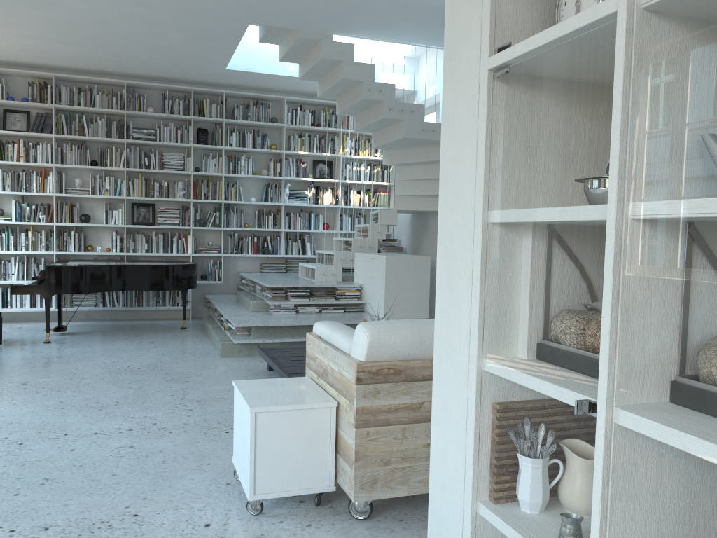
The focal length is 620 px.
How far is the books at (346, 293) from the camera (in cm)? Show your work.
Edges: (335, 293), (360, 293)
True size ≈ 29.7 cm
Size in the image = 360 - 335 = 25 px
Depth = focal length · true size / size in the image = 620 · 29.7 / 25 = 736.6 cm
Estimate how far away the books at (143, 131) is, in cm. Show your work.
Edges: (132, 131), (156, 132)
True size ≈ 31.9 cm
Size in the image = √((156 - 132)² + (132 - 131)²) = 24 px
Depth = focal length · true size / size in the image = 620 · 31.9 / 24 = 824.1 cm
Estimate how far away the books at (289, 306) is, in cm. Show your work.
Edges: (272, 307), (293, 307)
True size ≈ 24.0 cm
Size in the image = 293 - 272 = 21 px
Depth = focal length · true size / size in the image = 620 · 24.0 / 21 = 708.6 cm
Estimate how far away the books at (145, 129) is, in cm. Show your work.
Edges: (132, 130), (155, 130)
True size ≈ 30.9 cm
Size in the image = 155 - 132 = 23 px
Depth = focal length · true size / size in the image = 620 · 30.9 / 23 = 833.0 cm
